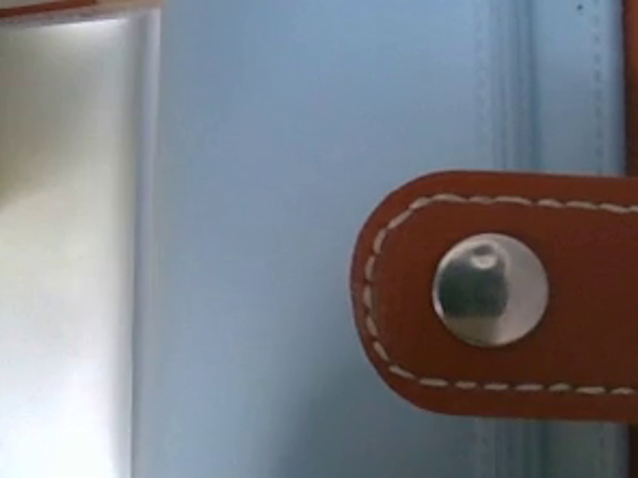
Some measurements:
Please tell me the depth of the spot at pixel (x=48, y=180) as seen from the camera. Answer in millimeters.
144 mm
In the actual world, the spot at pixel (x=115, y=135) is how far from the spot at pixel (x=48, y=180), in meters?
0.016 m
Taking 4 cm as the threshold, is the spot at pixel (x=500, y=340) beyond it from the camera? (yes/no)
Yes
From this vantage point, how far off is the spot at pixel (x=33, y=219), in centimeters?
14.4 cm
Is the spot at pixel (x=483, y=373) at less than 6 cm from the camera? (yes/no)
No
